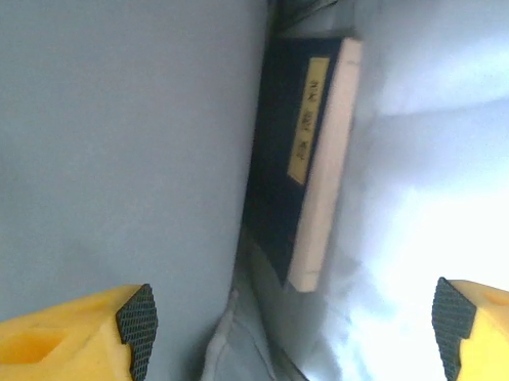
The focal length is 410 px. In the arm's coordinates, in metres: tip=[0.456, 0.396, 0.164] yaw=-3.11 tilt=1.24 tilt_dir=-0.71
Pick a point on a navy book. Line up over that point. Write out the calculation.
Navy book: at (299, 165)
Going straight down, the gripper lands: right of the picture
Error right in the picture ≈ -0.146 m
Error up in the picture ≈ 0.066 m
Picture right, in the arm's axes = (cos(yaw), sin(yaw)) = (cos(-3.11), sin(-3.11)) = (-1.000, -0.032)
Picture up, in the arm's axes = (-sin(yaw), cos(yaw)) = (0.032, -1.000)
Move = error right · picture right + error up · picture up = -0.146 · (-1.000, -0.032) + 0.066 · (0.032, -1.000) = (0.148, -0.061) m
New position = tip + move = (0.456, 0.396) + (0.148, -0.061) = (0.604, 0.335) m
Distance to move = √(0.148² + (-0.061)²) = 0.160 m
Lined up to begin with (within 0.02 m)? 0.160 ≥ 0.02, so no
